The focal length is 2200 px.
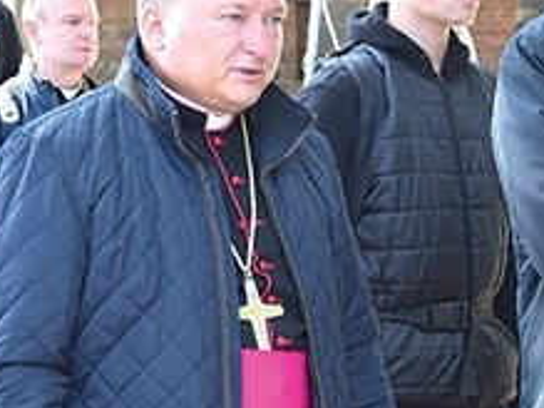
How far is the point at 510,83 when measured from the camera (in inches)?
179

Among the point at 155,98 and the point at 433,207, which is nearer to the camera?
the point at 155,98

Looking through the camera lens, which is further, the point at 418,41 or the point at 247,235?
the point at 418,41

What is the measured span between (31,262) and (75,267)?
82 millimetres

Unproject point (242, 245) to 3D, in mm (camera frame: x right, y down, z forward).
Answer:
(-55, 76, 4088)

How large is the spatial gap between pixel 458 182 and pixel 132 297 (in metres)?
1.57

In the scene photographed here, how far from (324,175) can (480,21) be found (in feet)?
50.2

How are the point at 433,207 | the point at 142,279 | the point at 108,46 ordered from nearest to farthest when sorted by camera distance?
the point at 142,279 < the point at 433,207 < the point at 108,46

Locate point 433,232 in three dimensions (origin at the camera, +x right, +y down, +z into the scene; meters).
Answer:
(0.38, 0.07, 5.28)

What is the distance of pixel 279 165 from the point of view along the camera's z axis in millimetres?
4205

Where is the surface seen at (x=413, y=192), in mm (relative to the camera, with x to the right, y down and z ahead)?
(336, -26, 5270)

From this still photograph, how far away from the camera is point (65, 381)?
13.0 ft

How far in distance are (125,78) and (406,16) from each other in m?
1.44

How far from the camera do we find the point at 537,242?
4.39 metres

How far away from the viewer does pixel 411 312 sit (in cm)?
527

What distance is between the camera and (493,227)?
17.7 ft

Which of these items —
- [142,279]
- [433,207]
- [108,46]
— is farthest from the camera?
[108,46]

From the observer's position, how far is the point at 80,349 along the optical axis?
3.98m

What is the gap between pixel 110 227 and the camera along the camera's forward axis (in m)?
4.00

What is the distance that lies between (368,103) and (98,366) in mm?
1565

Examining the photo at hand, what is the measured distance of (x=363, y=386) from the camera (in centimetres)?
432

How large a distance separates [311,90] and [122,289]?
4.95 ft

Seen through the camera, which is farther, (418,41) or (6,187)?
(418,41)
